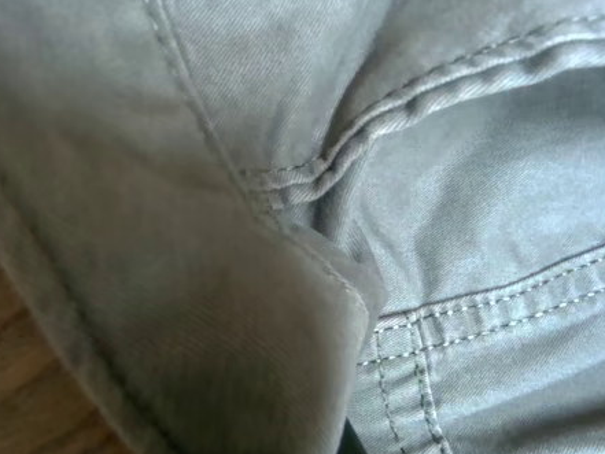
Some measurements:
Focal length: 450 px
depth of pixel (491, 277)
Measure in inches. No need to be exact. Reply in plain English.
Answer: Relative to the camera, pixel (491, 277) sits at a depth of 5 in.
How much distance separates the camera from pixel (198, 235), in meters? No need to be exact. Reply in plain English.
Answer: The camera is separated from pixel (198, 235) by 0.09 m.
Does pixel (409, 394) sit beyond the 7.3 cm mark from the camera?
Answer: Yes.
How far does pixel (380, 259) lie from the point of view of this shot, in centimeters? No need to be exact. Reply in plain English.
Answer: Pixel (380, 259) sits 12 cm from the camera.
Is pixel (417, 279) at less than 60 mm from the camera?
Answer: No.
